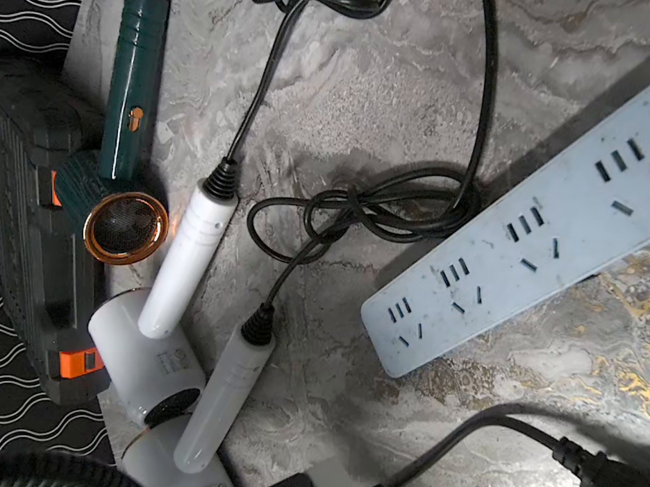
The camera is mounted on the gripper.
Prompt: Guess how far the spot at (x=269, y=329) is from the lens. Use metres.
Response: Around 0.374 m.

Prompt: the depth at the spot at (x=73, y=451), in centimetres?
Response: Around 82.4 cm.

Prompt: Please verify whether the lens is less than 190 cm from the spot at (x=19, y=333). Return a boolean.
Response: True

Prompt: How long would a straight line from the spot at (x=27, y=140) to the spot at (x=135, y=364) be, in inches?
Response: Around 10.4 in.

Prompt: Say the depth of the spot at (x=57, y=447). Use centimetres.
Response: Around 81.8 cm.

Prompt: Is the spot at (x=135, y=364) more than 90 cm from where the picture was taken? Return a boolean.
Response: False

